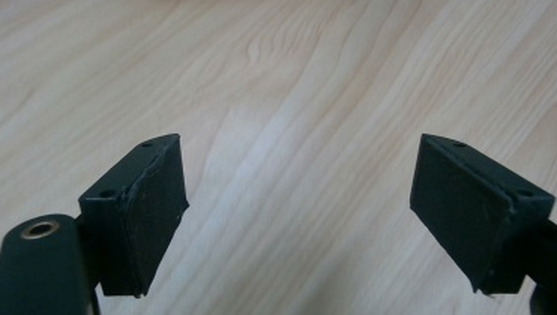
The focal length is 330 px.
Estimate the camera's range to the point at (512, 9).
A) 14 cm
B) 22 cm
B
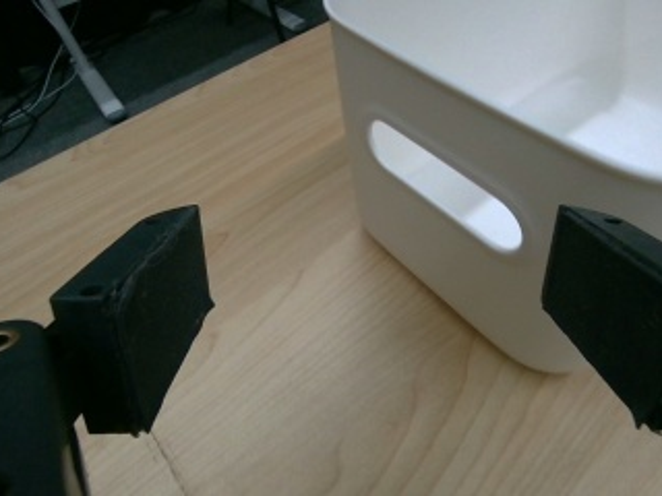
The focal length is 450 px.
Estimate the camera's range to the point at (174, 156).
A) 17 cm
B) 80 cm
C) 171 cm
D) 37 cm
D
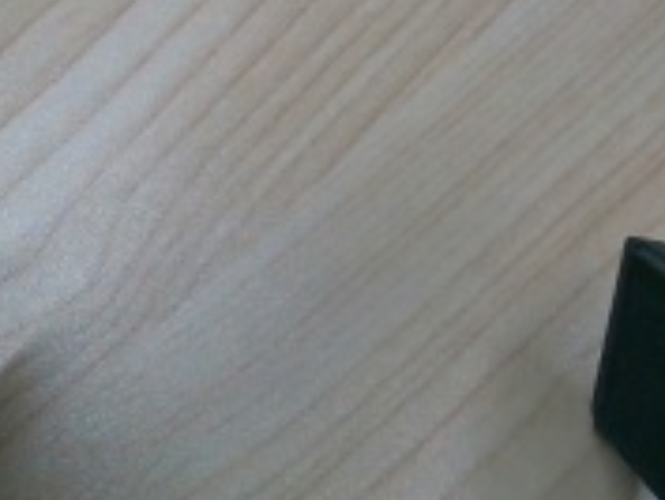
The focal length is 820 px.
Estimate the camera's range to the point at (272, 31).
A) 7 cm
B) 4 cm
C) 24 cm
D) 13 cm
D
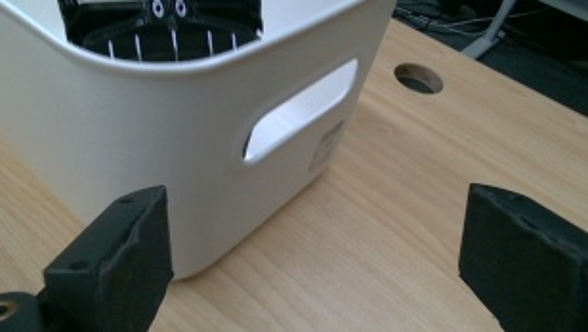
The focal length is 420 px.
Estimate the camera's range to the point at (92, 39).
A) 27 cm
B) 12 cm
B
